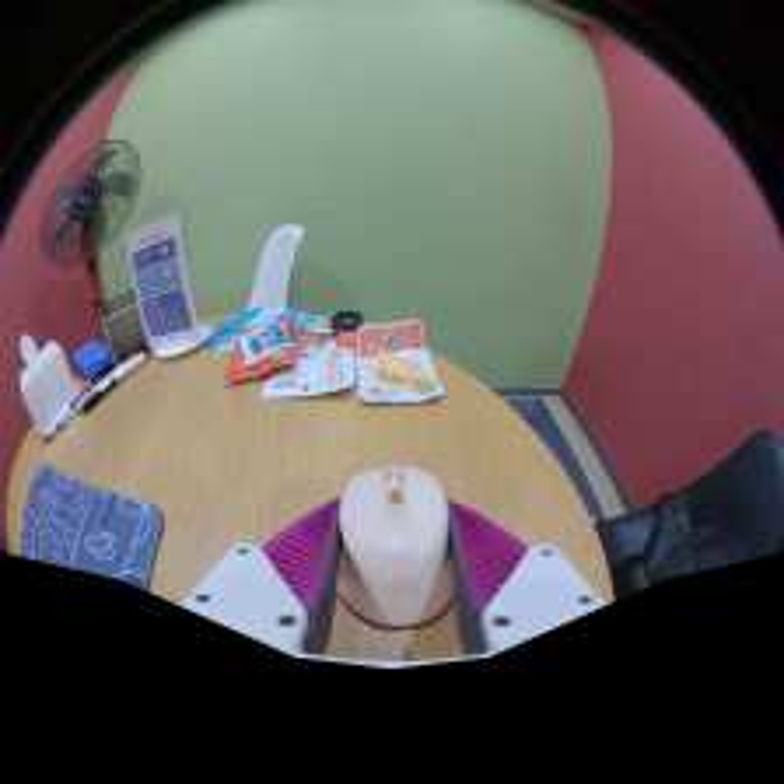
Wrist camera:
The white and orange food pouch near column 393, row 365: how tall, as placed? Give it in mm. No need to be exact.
19 millimetres

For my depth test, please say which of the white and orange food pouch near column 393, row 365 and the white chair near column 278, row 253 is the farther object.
The white chair

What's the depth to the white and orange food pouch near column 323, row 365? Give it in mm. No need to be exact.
331 millimetres

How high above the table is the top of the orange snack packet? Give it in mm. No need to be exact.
34 millimetres

